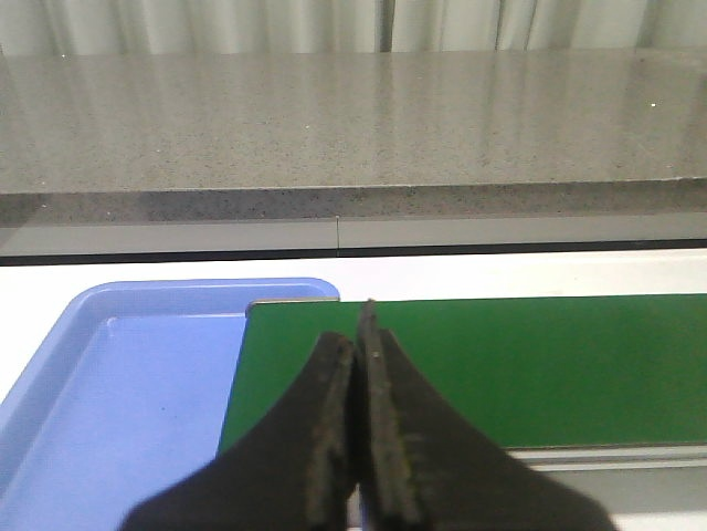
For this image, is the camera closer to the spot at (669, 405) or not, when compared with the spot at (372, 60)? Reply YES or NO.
YES.

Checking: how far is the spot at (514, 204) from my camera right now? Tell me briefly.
60.5 centimeters from the camera.

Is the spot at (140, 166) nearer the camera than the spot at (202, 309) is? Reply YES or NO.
NO.

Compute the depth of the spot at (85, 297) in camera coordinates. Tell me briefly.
Roughly 53.3 centimeters from the viewpoint.

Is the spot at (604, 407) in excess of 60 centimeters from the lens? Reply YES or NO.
NO.

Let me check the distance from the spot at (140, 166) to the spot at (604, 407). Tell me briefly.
Roughly 54.4 centimeters in a straight line.

